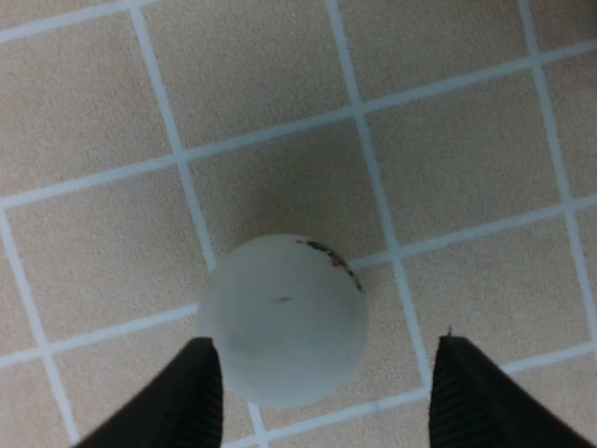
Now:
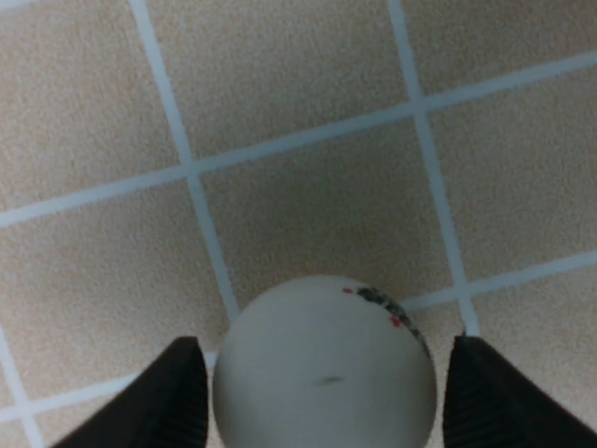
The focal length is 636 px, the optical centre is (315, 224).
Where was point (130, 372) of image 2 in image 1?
[131, 319]
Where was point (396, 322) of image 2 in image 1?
[335, 264]
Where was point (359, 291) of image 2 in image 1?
[308, 242]
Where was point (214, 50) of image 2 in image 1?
[200, 65]
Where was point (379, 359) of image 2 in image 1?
[320, 289]
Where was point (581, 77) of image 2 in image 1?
[483, 87]
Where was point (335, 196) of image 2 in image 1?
[294, 179]
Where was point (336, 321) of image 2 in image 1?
[290, 263]
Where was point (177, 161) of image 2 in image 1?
[170, 151]
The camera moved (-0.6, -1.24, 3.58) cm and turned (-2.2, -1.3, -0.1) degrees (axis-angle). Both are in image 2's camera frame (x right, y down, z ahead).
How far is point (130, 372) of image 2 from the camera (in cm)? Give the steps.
In image 1: (131, 319)
Lens distortion: small
Corrected for the turn = (131, 319) rotated by (2.2, 1.3, 0.1) degrees = (147, 293)
Disparity in y = 293 - 372 = -79 px
Pixels from centre = 293 - 224 = 69 px
Depth = (focal length * move down - pixels from centre * move ahead) / disparity = (636 * (-1.24) - 69 * 3.58) / (-79) = (-788.64 - 247.02) / (-79) = -1035.66 / (-79) = 13.1 cm
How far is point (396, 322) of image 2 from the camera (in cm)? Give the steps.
In image 1: (335, 264)
Lens distortion: small
Corrected for the turn = (335, 264) rotated by (2.2, 1.3, 0.1) degrees = (349, 240)
Disparity in y = 240 - 322 = -82 px
Pixels from centre = 240 - 224 = 16 px
Depth = (focal length * move down - pixels from centre * move ahead) / disparity = (636 * (-1.24) - 16 * 3.58) / (-82) = (-788.64 - 57.28) / (-82) = -845.92 / (-82) = 10.3 cm
